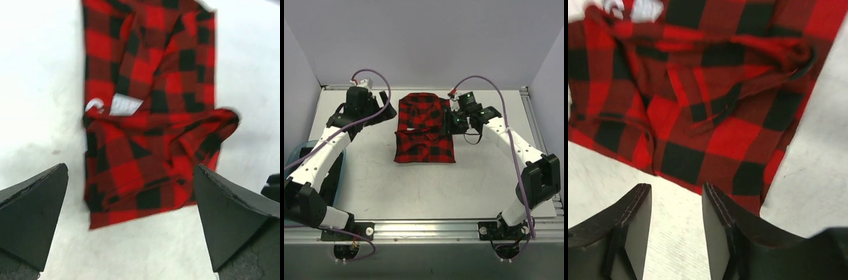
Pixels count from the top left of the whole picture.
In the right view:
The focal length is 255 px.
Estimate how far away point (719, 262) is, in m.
0.092
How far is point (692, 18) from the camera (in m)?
0.258
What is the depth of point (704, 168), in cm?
25.6
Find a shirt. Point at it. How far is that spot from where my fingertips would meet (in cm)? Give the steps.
Where the fingertips would meet: pixel (671, 186), depth ≈ 14.9 cm
Shirt: pixel (698, 96), depth ≈ 24.0 cm
Ahead = object depth - fingertip depth = 24.0 - 14.9 = 9.1 cm
Right of the fingertips ≈ 2.3 cm
Down from the fingertips ≈ -7.2 cm
Distance = √(ahead² + right² + down²) = √(9.1² + 2.3² + (-7.2)²) = 11.8 cm
